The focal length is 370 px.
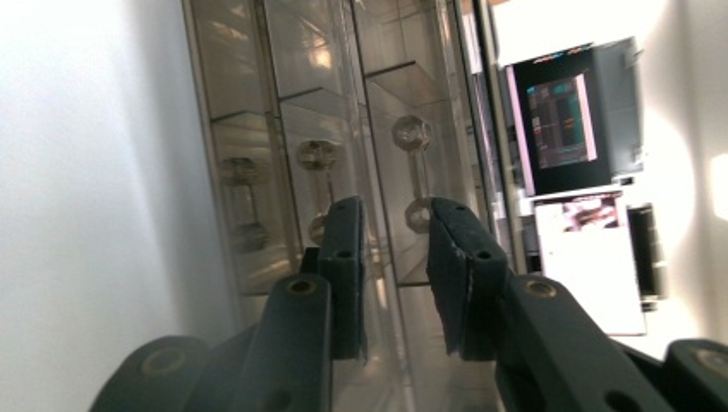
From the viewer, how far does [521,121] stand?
5.808 feet

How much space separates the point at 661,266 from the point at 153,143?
377.8 cm

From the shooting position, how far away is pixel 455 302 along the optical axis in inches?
3.20

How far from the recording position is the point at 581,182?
172.2 cm

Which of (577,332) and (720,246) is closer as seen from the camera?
(577,332)

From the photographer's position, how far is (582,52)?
5.409ft

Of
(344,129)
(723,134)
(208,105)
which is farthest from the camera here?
(723,134)

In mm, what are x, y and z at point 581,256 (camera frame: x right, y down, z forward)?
(1026, 233, 1738)

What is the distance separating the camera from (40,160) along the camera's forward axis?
0.323 feet

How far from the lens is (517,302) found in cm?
6.9

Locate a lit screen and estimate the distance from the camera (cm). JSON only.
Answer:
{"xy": [560, 121], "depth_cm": 170.9}

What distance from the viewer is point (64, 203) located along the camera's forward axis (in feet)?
0.335

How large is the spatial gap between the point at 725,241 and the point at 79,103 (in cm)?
389.6

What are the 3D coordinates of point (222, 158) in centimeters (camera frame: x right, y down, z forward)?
(-5.6, -1.9, 14.7)

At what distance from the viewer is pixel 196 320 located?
5.32 inches

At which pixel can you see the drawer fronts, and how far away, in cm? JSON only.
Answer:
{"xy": [316, 103], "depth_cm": 13.2}

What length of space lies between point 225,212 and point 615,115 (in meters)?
3.689

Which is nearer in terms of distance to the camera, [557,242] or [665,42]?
[557,242]
